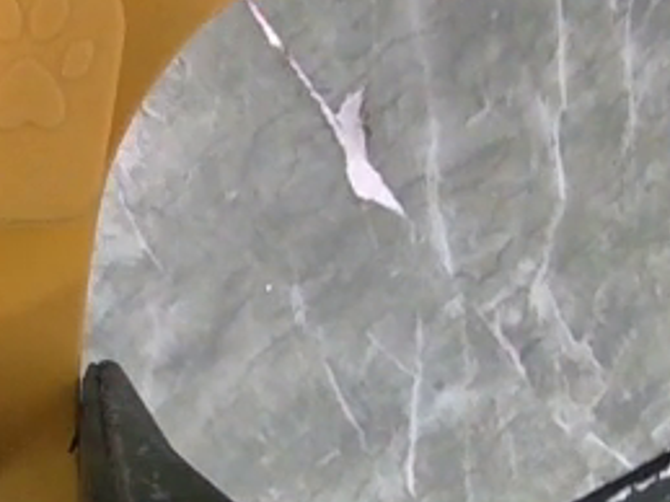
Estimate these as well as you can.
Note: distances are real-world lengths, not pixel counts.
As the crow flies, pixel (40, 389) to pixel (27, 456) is 0.3 in.
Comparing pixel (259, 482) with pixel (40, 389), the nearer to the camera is pixel (40, 389).
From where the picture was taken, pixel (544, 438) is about 12.2 in away.
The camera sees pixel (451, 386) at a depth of 11.7 in.
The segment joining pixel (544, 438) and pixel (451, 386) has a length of 1.2 in.
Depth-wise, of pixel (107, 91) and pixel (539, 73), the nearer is pixel (107, 91).
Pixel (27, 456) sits 5.1 in from the camera.
